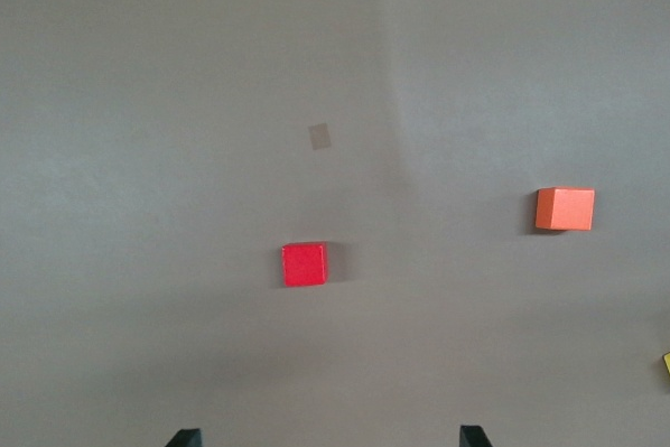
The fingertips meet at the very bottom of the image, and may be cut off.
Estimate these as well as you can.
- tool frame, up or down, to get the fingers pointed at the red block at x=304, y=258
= Up.
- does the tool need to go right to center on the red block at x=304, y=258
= No.
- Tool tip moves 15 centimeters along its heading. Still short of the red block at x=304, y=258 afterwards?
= Yes.
